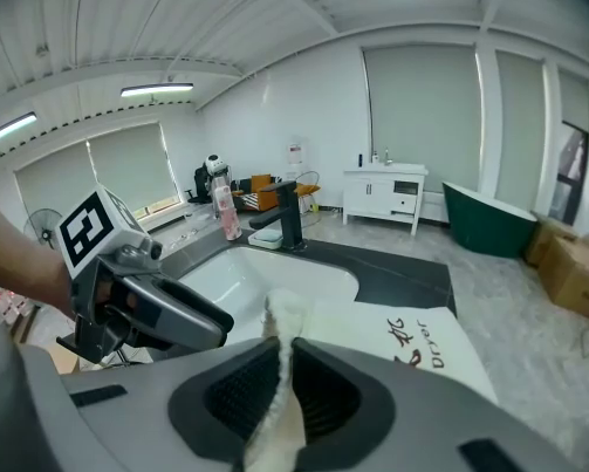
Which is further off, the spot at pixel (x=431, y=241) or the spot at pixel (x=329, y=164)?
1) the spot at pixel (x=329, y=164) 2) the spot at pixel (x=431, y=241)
1) the spot at pixel (x=329, y=164)
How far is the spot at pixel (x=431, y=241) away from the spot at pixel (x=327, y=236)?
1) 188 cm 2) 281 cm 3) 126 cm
3) 126 cm
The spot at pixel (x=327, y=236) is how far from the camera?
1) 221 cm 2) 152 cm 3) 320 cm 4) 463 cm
1) 221 cm
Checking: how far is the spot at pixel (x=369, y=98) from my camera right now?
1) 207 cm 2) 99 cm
1) 207 cm
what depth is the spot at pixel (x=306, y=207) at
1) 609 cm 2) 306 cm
2) 306 cm
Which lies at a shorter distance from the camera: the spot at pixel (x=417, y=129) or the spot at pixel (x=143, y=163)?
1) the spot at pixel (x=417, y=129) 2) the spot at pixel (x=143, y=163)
1) the spot at pixel (x=417, y=129)
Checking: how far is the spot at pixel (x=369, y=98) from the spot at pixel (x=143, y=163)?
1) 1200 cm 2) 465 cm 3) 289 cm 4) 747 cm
2) 465 cm
